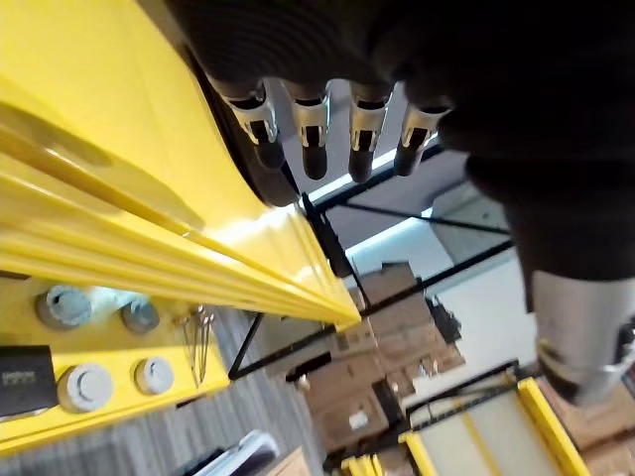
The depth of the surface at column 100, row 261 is 0.099 meters.
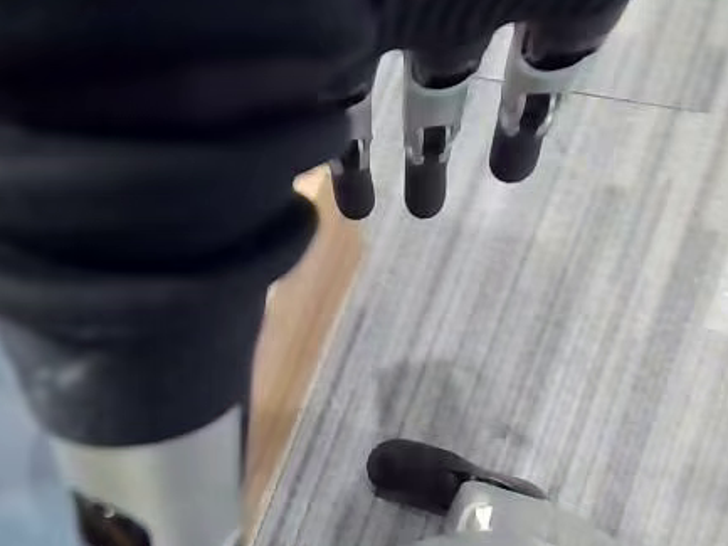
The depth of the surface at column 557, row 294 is 0.642 meters.
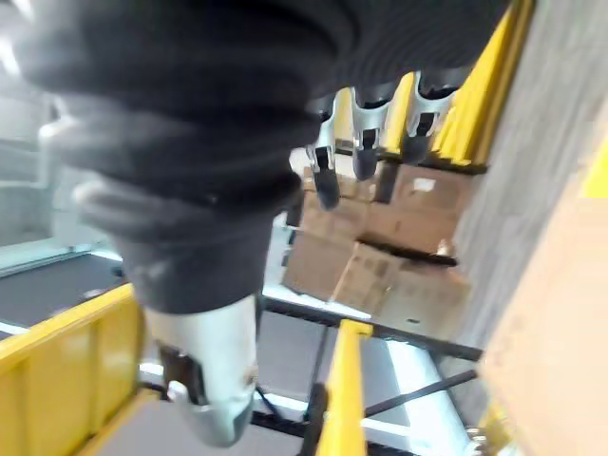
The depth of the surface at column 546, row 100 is 1.252 meters.
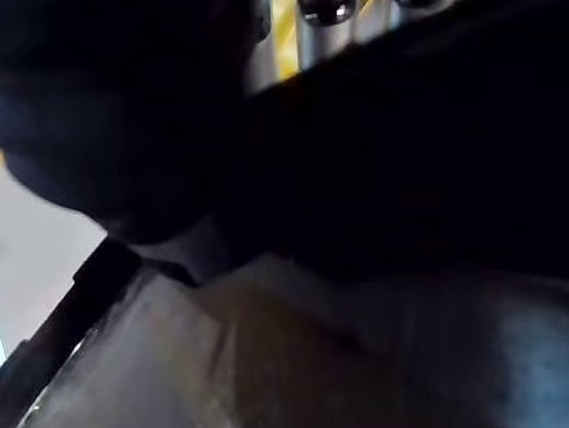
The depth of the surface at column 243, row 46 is 0.067 meters.
